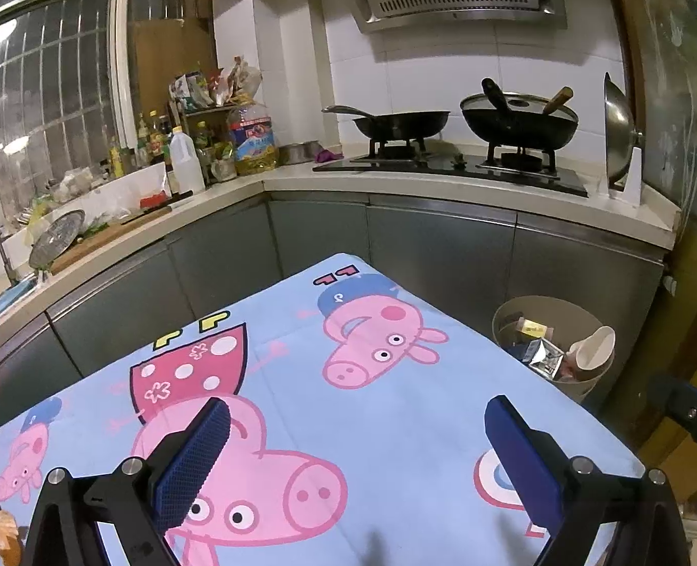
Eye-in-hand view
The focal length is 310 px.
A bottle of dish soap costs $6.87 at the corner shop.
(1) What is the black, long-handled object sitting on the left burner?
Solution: A frying pan
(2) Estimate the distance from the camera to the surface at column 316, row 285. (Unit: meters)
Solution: 0.527
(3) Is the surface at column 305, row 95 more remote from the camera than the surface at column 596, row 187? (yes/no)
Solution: Yes
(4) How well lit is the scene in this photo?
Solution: The scene is lit well enough that most objects are easy to make out.
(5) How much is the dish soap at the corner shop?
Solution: $6.87
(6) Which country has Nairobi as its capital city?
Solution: Nairobi is the capital city of Kenya.
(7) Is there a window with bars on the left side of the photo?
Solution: Yes, there is
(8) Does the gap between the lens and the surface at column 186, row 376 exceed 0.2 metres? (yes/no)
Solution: Yes
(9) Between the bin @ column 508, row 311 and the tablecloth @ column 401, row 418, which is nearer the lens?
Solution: tablecloth
